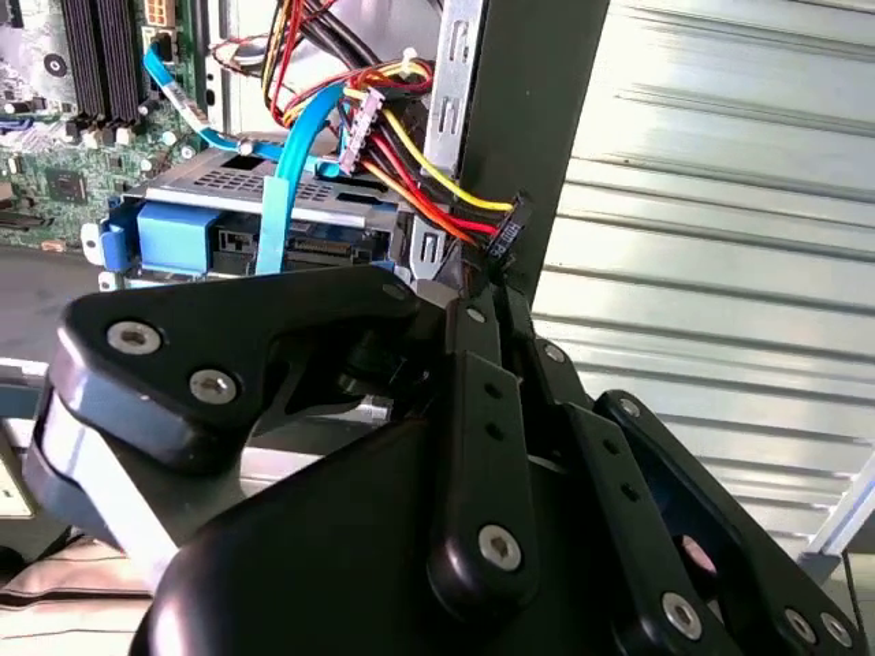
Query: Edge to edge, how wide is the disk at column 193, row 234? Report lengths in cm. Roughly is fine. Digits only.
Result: 3
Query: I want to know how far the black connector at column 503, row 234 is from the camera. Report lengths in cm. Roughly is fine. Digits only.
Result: 16
